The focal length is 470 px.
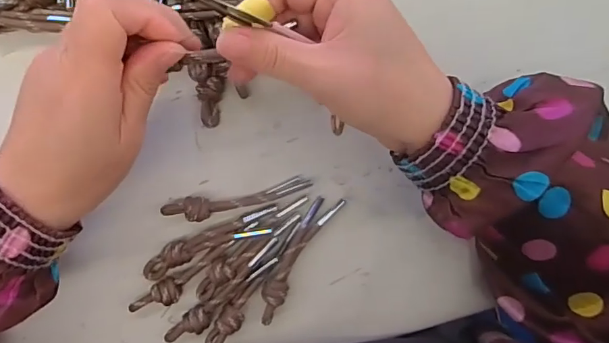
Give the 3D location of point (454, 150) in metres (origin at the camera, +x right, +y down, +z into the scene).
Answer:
(0.072, -0.010, 0.224)

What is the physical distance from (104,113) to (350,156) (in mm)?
159

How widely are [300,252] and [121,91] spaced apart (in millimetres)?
147

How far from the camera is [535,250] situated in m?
0.258

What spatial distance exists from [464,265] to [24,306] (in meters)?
0.250

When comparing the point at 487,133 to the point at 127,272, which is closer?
the point at 487,133

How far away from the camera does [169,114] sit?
0.301 meters

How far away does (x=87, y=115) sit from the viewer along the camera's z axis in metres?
0.206

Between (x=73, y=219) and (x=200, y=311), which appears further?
(x=200, y=311)

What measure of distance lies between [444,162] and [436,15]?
140 mm

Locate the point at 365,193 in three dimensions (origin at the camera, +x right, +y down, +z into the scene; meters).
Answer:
(0.041, 0.015, 0.315)

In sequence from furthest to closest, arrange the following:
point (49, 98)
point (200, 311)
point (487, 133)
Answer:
point (200, 311)
point (487, 133)
point (49, 98)

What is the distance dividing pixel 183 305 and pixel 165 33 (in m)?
0.173

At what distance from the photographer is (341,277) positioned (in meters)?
0.312

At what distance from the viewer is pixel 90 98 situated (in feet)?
0.672

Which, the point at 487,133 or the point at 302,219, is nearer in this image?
the point at 487,133

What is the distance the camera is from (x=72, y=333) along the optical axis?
295 millimetres

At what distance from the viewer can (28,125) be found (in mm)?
207

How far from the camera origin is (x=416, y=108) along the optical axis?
22.0 cm

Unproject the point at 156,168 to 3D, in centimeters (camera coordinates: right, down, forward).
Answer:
(-9.5, -0.2, 29.9)

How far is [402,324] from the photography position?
309mm

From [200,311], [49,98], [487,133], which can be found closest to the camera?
[49,98]

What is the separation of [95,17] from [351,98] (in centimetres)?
11.6
